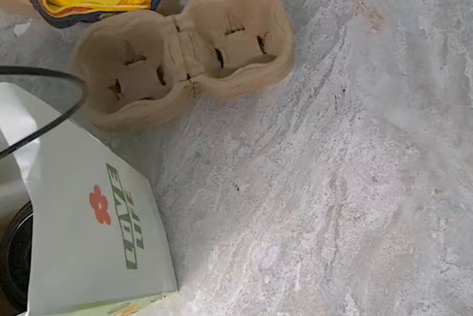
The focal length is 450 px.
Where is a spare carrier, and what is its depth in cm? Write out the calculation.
Pixel: (191, 54)
Endpoints: (87, 84), (291, 23)
Size in pixels = sqrt((291 - 87)**2 + (84 - 23)**2) = 213 px
True size ~ 21.2 cm
Distance = focal length * true size / size in pixels = 450 * 21.2 / 213 = 44.8 cm
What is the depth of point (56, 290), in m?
0.227
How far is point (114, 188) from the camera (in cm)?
32.4
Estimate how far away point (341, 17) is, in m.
0.532
